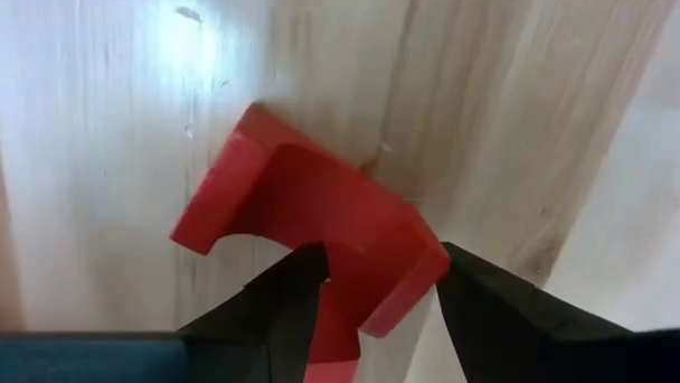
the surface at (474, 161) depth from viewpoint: 0.108 m.
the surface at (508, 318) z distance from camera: 0.063 m.
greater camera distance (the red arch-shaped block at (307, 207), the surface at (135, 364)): The red arch-shaped block at (307, 207).
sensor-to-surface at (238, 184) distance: 0.082 m.
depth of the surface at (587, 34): 0.097 m.
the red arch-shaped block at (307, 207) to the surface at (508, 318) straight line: 0.053 m.
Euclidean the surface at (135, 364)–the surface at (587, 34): 0.123 m.
